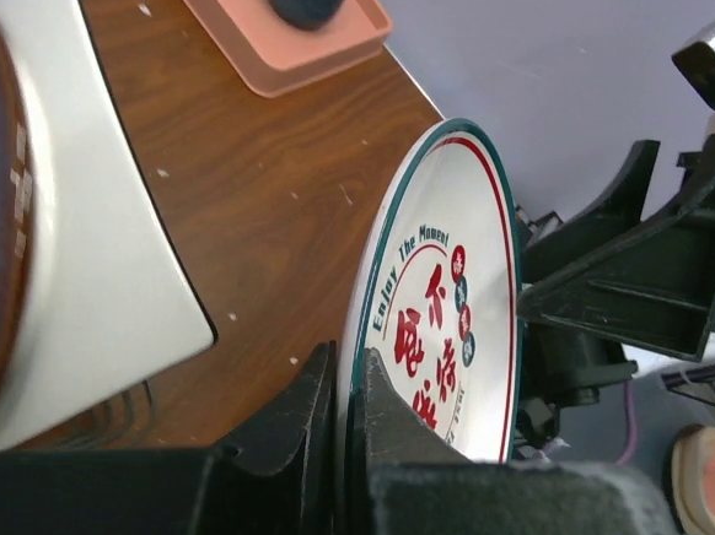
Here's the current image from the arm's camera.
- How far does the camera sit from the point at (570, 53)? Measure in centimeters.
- About 56.5 cm.
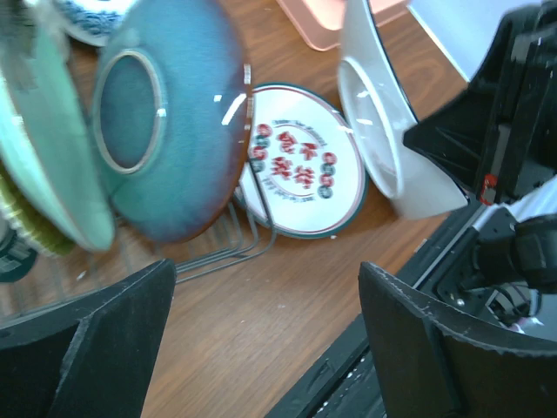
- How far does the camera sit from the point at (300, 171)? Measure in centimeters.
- About 43.2 cm.
